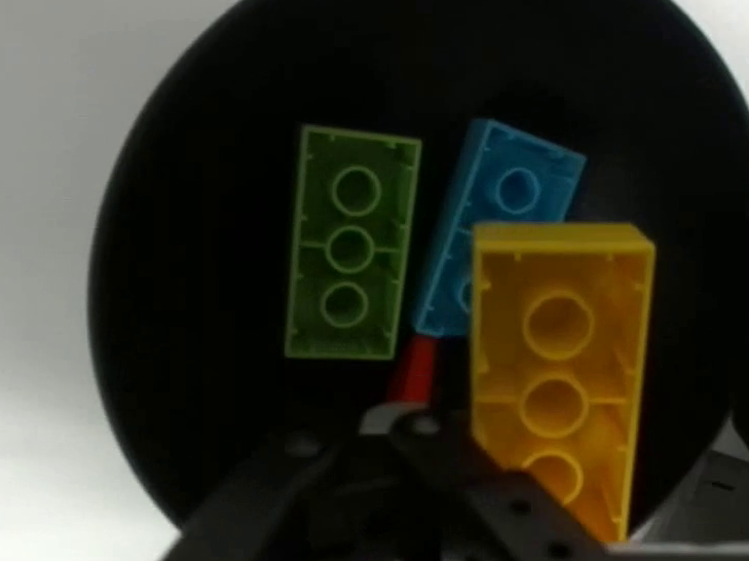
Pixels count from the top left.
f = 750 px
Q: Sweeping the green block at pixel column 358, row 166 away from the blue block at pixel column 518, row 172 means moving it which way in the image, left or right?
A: left
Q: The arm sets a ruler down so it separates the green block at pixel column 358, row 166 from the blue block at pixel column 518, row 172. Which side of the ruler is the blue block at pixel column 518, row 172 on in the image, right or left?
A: right
